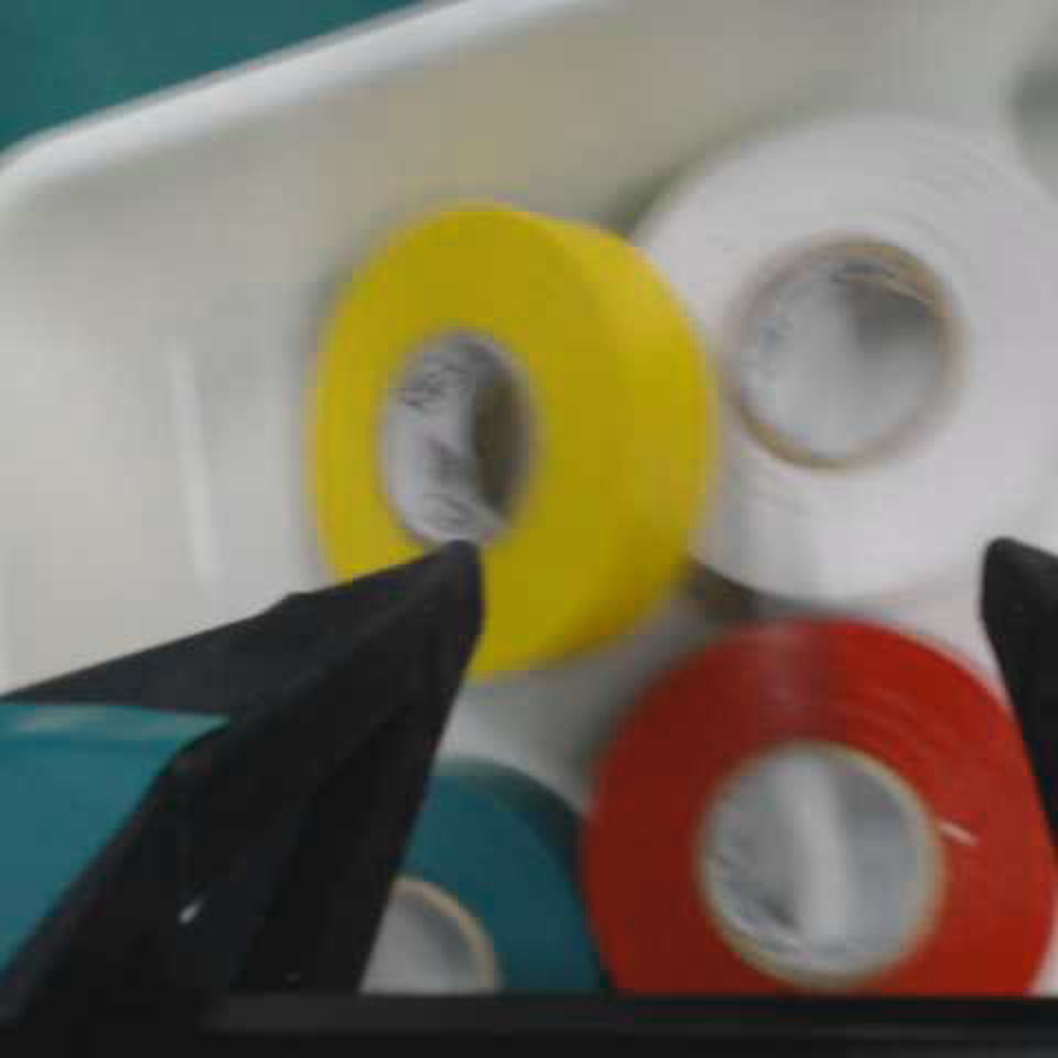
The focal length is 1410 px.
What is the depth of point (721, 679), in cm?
20.7
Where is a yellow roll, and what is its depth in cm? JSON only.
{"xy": [576, 419], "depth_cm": 19.0}
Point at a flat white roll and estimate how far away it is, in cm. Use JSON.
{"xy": [929, 419], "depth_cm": 19.6}
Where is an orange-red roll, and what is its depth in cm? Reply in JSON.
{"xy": [829, 829], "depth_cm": 22.0}
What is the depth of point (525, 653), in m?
0.20
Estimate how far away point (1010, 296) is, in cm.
19.4
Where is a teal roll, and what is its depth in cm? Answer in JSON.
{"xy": [497, 880], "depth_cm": 21.6}
